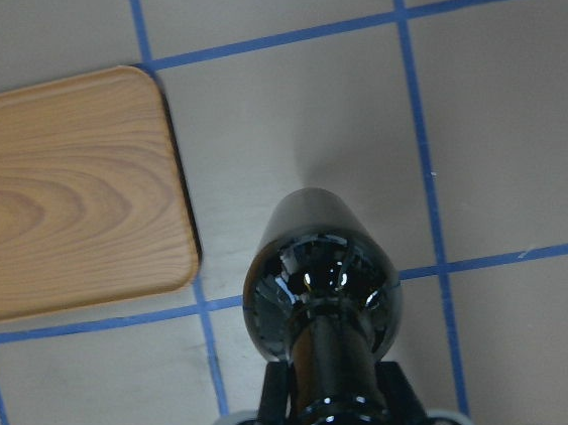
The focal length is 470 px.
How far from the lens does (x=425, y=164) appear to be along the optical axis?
439mm

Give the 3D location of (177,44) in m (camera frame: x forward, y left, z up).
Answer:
(0.449, 0.101, 0.160)

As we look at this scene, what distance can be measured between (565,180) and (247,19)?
1.094 ft

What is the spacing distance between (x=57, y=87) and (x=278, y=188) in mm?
237

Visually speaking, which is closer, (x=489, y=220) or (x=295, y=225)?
(x=295, y=225)

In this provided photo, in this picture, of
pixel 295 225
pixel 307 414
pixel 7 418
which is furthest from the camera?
pixel 7 418

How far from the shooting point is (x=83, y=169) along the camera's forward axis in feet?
1.535

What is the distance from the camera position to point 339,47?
43.6 centimetres

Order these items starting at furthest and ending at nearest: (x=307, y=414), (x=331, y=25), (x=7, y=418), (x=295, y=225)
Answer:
(x=7, y=418)
(x=331, y=25)
(x=295, y=225)
(x=307, y=414)

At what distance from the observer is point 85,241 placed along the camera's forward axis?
1.560 ft

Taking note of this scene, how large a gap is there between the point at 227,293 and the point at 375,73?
0.257 metres

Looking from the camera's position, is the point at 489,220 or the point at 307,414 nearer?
the point at 307,414

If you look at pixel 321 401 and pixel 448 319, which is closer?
pixel 321 401

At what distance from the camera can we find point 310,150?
1.469ft

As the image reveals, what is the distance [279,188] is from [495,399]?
301mm

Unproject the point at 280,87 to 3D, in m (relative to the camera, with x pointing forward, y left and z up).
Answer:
(0.444, 0.003, 0.119)

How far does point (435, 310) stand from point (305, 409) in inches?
14.31

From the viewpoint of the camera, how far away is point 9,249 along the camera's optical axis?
0.484 m

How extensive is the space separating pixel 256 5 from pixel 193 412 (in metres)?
0.411

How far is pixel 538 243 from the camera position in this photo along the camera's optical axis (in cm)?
43.6

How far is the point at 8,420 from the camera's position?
509 mm

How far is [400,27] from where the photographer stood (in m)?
0.429

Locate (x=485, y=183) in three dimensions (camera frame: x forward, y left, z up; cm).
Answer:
(43.6, -19.0, 2.7)
